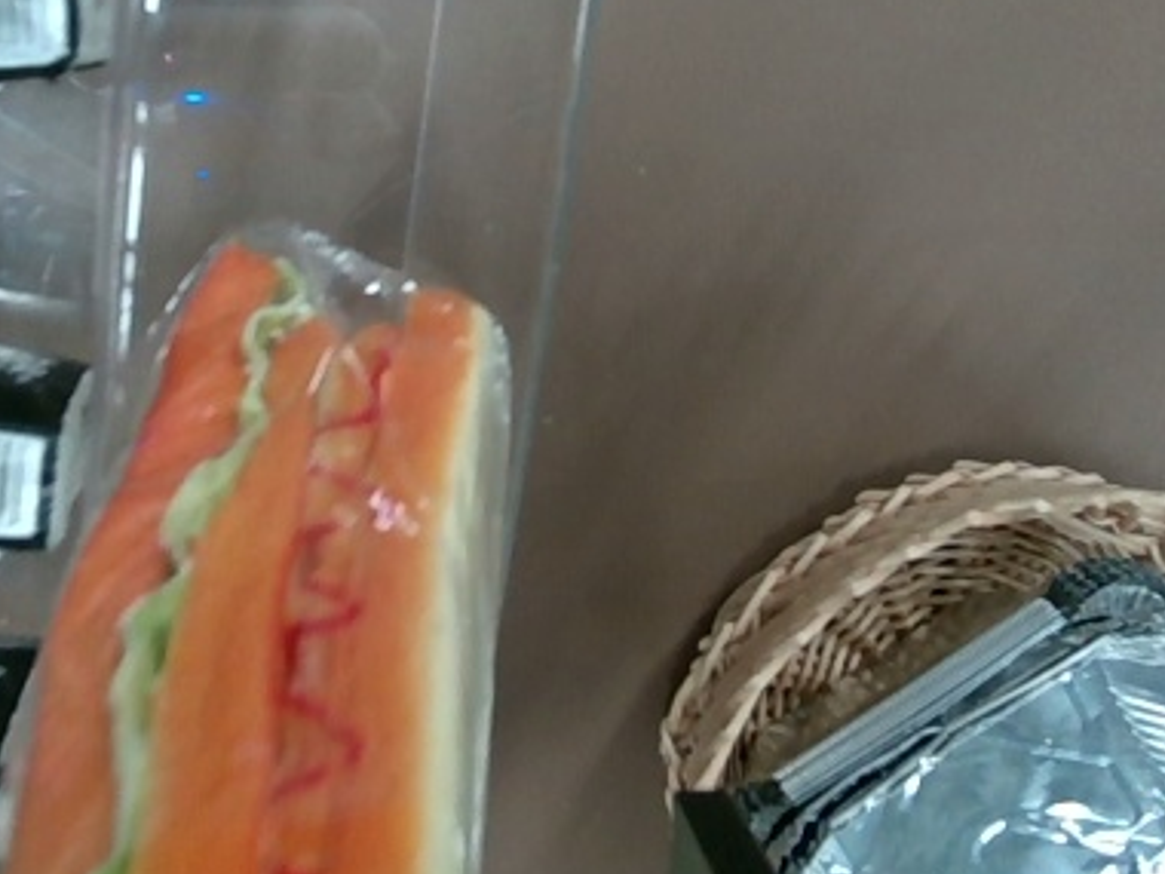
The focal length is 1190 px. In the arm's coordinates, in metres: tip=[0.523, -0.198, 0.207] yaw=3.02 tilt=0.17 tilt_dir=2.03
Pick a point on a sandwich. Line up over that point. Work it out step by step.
Sandwich: at (259, 749)
Spot straight below the gripper: (322, 391)
Offset right in the image ~ -0.009 m
Offset up in the image ~ 0.024 m, ignoring height (the point only appears below the landing spot because of the viewpoint)
Image right, in the arm's axes = (cos(yaw), sin(yaw)) = (cos(3.02), sin(3.02)) = (-0.993, 0.121)
Image up, in the arm's axes = (-sin(yaw), cos(yaw)) = (-0.121, -0.993)
Move = offset right * image right + offset up * image up = -0.009 * (-0.993, 0.121) + 0.024 * (-0.121, -0.993) = (0.006, -0.025) m
New position = tip + move = (0.523, -0.198) + (0.006, -0.025) = (0.529, -0.223) m
Distance to move = sqrt(0.006**2 + (-0.025)**2) = 0.026 m
Lined up before moving (within 0.02 m)? 0.026 >= 0.02, so no
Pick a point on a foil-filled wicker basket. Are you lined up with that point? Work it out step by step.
Foil-filled wicker basket: at (961, 535)
Spot straight below the gripper: (322, 391)
Offset right in the image ~ 0.189 m
Offset up in the image ~ -0.044 m
Image right, in the arm's axes = (cos(yaw), sin(yaw)) = (cos(3.02), sin(3.02)) = (-0.993, 0.121)
Image up, in the arm's axes = (-sin(yaw), cos(yaw)) = (-0.121, -0.993)
Move = offset right * image right + offset up * image up = 0.189 * (-0.993, 0.121) + (-0.044) * (-0.121, -0.993) = (-0.182, 0.067) m
New position = tip + move = (0.523, -0.198) + (-0.182, 0.067) = (0.341, -0.131) m
Distance to move = sqrt((-0.182)**2 + 0.067**2) = 0.194 m
Lined up (within 0.02 m)? 0.194 >= 0.02, so no
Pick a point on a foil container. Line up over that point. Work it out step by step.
Foil container: at (1089, 829)
Spot straight below the gripper: (322, 391)
Offset right in the image ~ 0.242 m
Offset up in the image ~ -0.149 m
Image right, in the arm's axes = (cos(yaw), sin(yaw)) = (cos(3.02), sin(3.02)) = (-0.993, 0.121)
Image up, in the arm's axes = (-sin(yaw), cos(yaw)) = (-0.121, -0.993)
Move = offset right * image right + offset up * image up = 0.242 * (-0.993, 0.121) + (-0.149) * (-0.121, -0.993) = (-0.222, 0.177) m
New position = tip + move = (0.523, -0.198) + (-0.222, 0.177) = (0.301, -0.021) m
Distance to move = sqrt((-0.222)**2 + 0.177**2) = 0.284 m
Lined up before moving (within 0.02 m)? 0.284 >= 0.02, so no
